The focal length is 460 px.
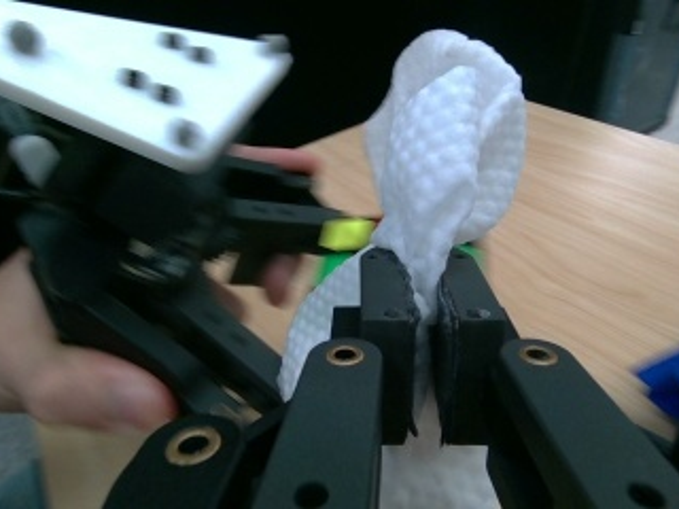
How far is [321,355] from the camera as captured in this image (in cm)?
7.0

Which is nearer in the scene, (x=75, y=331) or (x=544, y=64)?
(x=75, y=331)

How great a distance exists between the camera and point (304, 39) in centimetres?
112.5

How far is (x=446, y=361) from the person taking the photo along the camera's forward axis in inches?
3.18

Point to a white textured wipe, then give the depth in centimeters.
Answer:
[455,147], 9.1 centimeters

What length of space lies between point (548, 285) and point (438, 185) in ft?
0.865

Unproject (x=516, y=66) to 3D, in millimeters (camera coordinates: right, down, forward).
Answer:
(537, -568, 1352)

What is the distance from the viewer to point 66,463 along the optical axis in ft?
0.849

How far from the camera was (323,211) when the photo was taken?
187 millimetres

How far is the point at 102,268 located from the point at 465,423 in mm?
112

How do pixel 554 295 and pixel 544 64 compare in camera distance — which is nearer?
pixel 554 295

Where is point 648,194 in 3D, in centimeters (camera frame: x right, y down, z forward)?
(27.8, -5.4, 39.2)

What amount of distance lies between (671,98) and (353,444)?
212.7 cm

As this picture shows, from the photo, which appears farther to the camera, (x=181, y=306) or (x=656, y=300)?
(x=656, y=300)

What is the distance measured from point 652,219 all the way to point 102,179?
0.398 m

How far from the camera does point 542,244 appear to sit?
35.4 centimetres

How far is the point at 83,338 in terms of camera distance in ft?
0.456

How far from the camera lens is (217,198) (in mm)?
165
